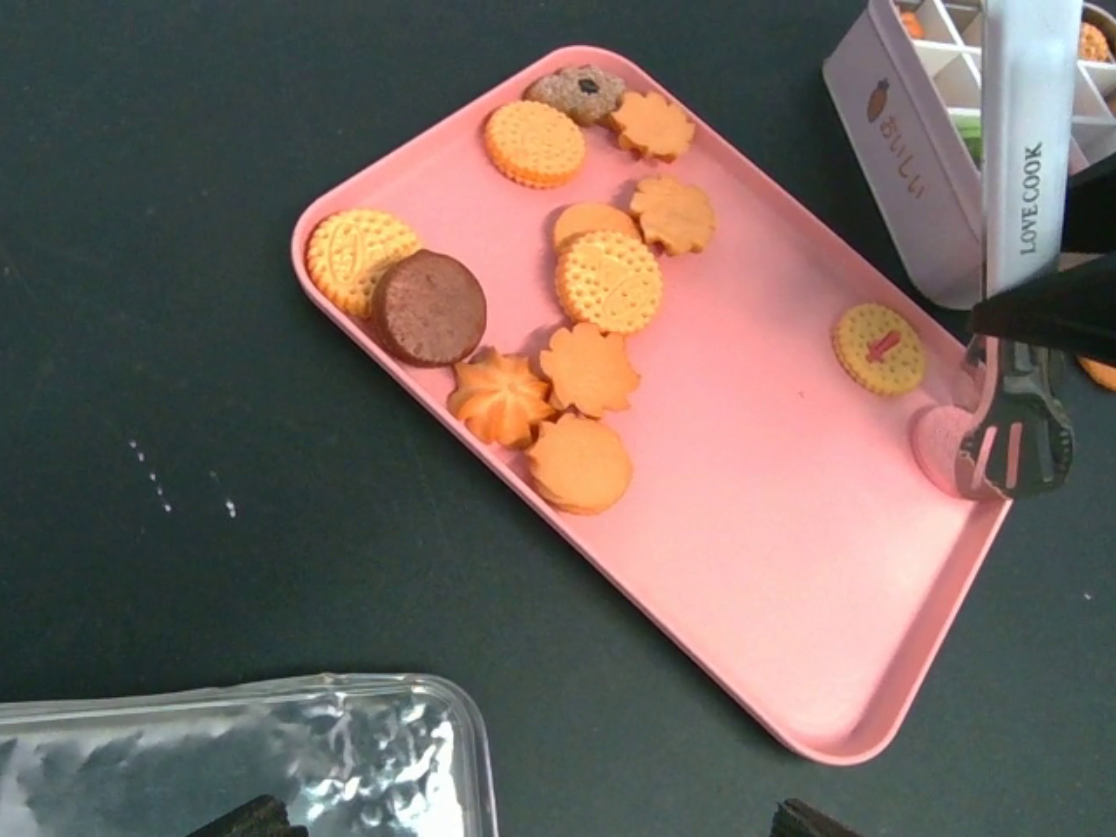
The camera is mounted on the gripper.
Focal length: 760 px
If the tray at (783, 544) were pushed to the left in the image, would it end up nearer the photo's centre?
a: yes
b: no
a: yes
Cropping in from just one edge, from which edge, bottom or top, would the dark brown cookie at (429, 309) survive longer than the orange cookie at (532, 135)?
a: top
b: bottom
a: top
